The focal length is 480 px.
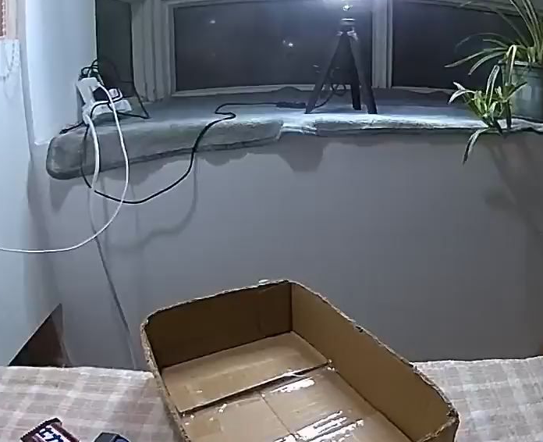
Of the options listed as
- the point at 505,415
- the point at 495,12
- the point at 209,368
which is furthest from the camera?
the point at 495,12

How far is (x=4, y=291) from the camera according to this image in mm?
703

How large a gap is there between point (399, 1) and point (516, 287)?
0.976 m

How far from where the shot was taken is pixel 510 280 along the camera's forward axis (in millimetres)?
794

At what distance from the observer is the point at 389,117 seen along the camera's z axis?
74.3cm

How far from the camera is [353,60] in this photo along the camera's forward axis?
0.784 metres

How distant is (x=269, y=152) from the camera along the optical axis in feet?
2.523

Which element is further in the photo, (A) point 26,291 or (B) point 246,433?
(A) point 26,291

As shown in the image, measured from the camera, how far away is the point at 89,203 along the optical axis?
2.694ft

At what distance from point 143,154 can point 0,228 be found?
269mm

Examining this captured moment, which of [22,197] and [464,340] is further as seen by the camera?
[464,340]

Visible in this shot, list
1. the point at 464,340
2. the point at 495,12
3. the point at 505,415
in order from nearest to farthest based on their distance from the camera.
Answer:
the point at 505,415 → the point at 464,340 → the point at 495,12

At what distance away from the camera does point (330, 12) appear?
4.621ft

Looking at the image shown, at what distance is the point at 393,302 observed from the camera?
82.3cm

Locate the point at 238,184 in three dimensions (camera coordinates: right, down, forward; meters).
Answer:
(-0.054, -0.060, 0.788)

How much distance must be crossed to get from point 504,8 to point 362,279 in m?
1.090

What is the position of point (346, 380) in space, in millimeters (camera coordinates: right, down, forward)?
(67, 144, 415)

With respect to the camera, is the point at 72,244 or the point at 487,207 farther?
the point at 72,244

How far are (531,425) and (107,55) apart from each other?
1302 mm

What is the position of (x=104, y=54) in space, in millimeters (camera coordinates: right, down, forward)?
(-465, -470, 1223)

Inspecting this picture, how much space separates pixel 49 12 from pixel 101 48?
41.3 centimetres

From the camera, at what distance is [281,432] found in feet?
1.177

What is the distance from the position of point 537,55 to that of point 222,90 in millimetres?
1042
